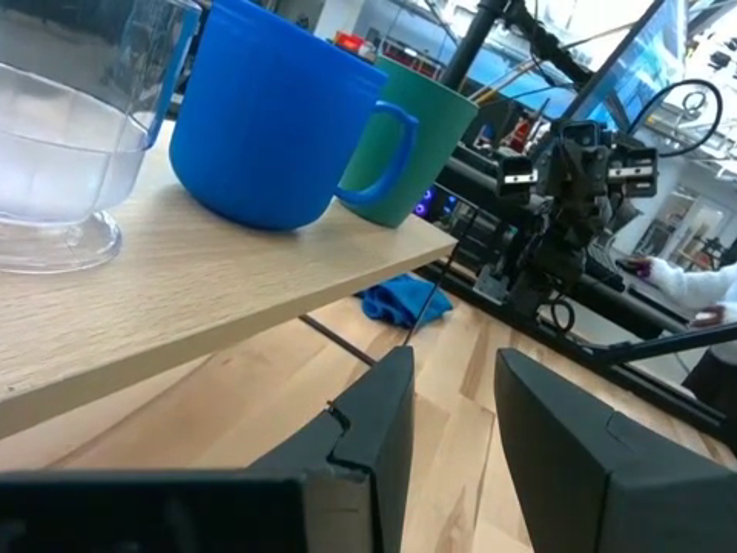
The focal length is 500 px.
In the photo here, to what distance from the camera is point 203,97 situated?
0.223m

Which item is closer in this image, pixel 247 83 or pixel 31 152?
pixel 31 152

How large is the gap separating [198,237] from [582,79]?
3.799ft

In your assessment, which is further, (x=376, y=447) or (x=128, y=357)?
(x=128, y=357)

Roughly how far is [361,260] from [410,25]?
201.00 inches

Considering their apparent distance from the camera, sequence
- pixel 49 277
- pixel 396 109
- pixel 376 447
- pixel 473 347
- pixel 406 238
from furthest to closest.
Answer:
1. pixel 473 347
2. pixel 406 238
3. pixel 396 109
4. pixel 49 277
5. pixel 376 447

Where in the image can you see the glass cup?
(22,139)

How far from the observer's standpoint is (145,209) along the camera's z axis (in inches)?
9.40

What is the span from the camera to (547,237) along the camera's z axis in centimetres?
70.1

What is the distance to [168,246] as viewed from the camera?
8.61 inches

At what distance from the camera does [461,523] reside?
0.345 metres

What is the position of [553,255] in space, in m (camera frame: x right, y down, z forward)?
(0.272, -0.030, 0.708)

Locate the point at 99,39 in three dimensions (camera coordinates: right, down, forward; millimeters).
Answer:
(-73, -65, 142)

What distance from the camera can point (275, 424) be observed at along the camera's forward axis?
36.2 cm

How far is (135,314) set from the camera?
170 millimetres

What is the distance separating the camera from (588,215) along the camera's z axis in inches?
24.80

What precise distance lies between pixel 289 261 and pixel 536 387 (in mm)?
184

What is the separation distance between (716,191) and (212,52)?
210.59 inches
